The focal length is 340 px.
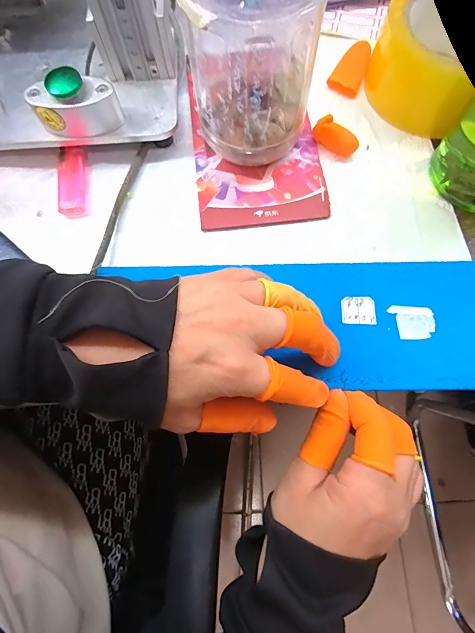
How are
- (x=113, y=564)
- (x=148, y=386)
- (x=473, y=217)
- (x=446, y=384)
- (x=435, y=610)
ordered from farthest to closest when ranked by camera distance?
(x=435, y=610)
(x=113, y=564)
(x=473, y=217)
(x=446, y=384)
(x=148, y=386)

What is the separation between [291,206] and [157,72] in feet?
0.465

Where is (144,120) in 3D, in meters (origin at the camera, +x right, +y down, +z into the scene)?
(-0.068, -0.143, 0.247)

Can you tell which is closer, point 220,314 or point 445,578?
point 220,314

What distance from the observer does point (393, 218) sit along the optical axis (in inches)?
9.50

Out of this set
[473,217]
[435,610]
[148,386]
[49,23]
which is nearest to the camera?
[148,386]

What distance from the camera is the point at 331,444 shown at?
18.6cm

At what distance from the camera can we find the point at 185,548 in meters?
0.250

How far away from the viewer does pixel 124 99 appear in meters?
0.251

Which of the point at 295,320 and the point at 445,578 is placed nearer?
the point at 295,320

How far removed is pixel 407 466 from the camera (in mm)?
175

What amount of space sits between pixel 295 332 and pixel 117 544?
1.008 ft

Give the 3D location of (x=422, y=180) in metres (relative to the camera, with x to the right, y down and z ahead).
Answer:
(0.136, -0.100, 0.247)

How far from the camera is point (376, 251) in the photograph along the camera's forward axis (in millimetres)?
235

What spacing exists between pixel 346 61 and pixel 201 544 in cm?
39.0

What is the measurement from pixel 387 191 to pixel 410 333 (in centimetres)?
11.0

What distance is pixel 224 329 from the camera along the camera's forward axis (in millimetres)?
152

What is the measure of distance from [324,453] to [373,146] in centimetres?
22.5

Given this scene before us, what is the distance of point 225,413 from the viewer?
175 millimetres

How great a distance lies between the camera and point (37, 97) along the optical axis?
0.728ft

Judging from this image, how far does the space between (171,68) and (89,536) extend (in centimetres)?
39.3

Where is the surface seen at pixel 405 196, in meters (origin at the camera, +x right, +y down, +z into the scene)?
(0.121, -0.086, 0.244)
